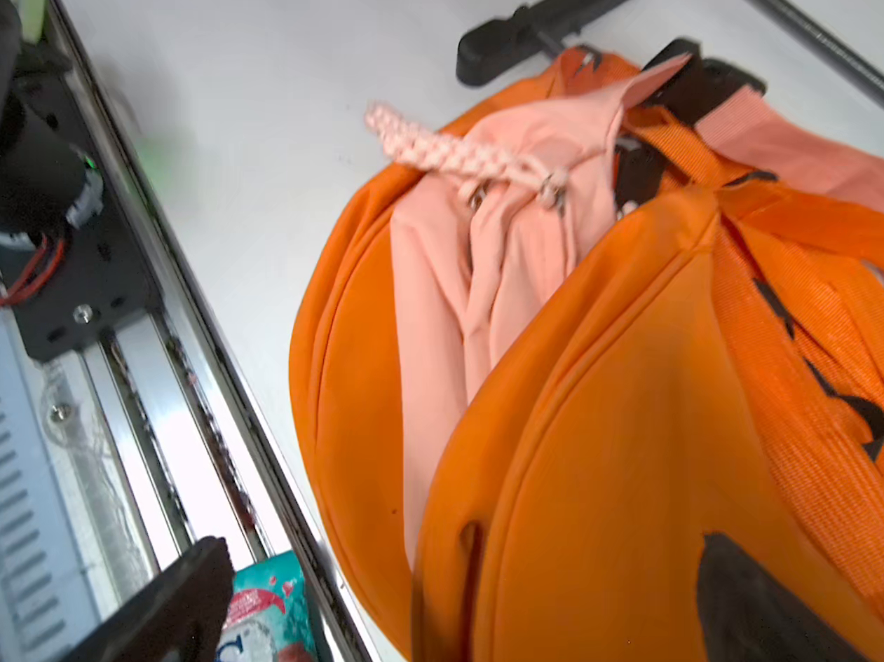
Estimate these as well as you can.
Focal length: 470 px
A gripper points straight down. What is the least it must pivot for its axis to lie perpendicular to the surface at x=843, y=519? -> 20°
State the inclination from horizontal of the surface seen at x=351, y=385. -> 13°
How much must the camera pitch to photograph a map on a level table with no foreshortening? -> 18°
